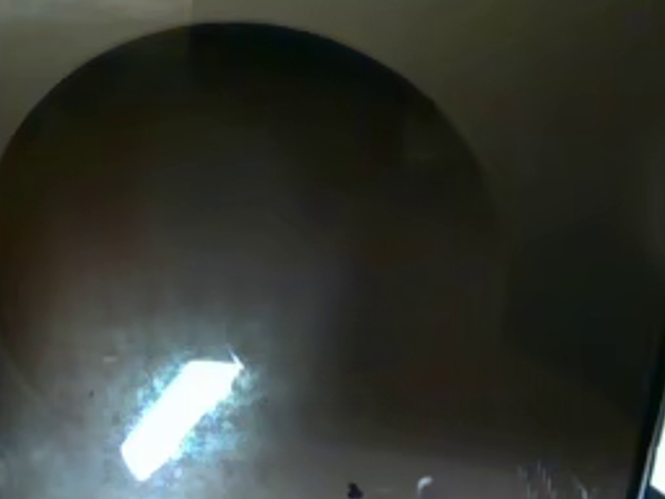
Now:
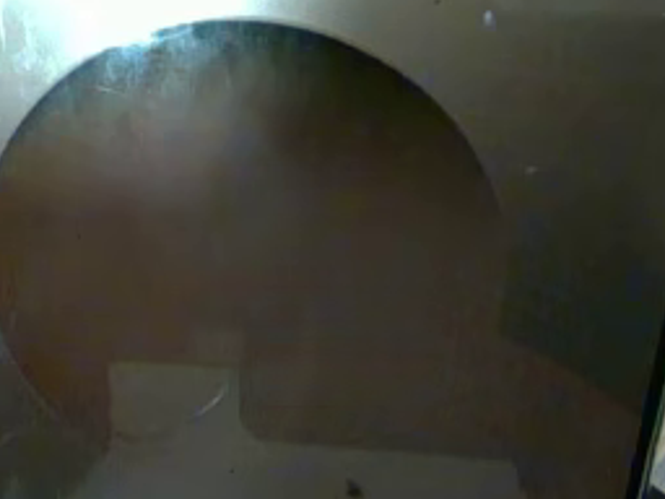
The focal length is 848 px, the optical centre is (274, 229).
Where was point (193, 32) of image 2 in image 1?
moved
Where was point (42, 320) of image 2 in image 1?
moved
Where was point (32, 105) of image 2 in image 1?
moved
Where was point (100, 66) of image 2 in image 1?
moved
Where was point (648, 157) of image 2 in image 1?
on the gripper
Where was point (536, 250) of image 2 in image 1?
moved
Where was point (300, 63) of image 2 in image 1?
moved
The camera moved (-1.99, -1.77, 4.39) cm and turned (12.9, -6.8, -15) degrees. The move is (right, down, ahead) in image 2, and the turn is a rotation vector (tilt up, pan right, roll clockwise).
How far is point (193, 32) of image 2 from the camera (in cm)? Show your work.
Same point in image 1: it moved, so can't triangulate
Depth ≈ 6.8 cm
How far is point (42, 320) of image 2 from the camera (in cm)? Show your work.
Same point in image 1: it moved, so can't triangulate
Depth ≈ 7.9 cm
